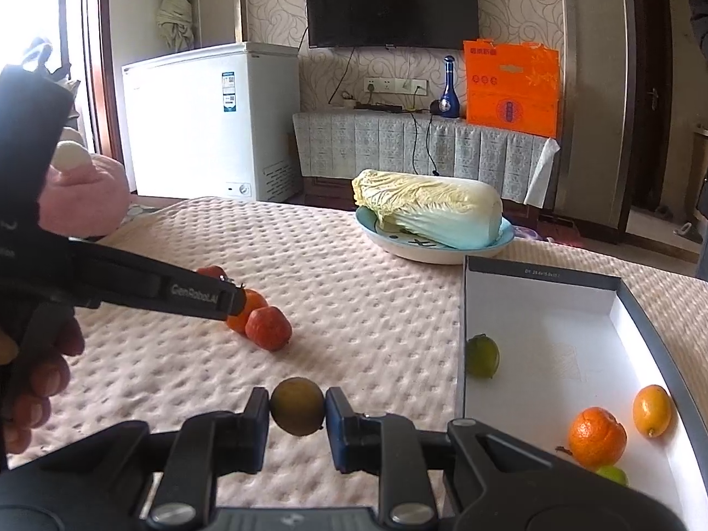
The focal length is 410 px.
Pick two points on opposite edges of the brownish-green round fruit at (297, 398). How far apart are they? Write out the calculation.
Real span ~ 1.9 cm
Edges: (297, 377), (297, 436)
Apparent span = 436 - 377 = 59 px
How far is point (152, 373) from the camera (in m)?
0.299
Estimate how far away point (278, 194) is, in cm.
208.9
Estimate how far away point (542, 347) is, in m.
0.293
